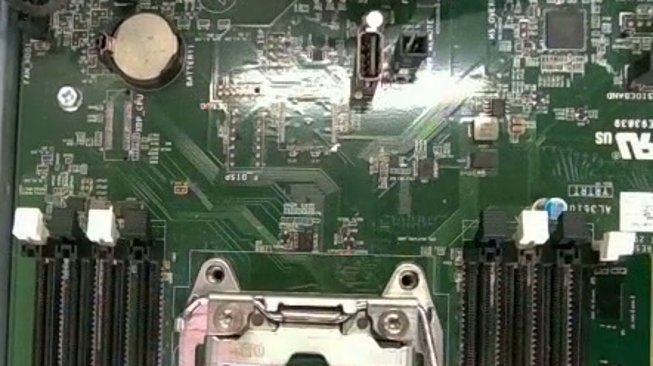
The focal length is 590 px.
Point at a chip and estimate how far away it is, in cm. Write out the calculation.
Position in the image: (565, 25)
Opposite edges: (545, 28), (585, 28)
Size in pixels = 585 - 545 = 40 px
Physical size ~ 1.2 cm
Distance from the camera = focal length * physical size / size in pixels = 590 * 1.2 / 40 = 17.7 cm
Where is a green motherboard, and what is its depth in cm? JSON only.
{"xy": [352, 117], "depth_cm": 17.2}
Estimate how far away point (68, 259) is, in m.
0.17
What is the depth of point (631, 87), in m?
0.17
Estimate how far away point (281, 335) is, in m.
0.17
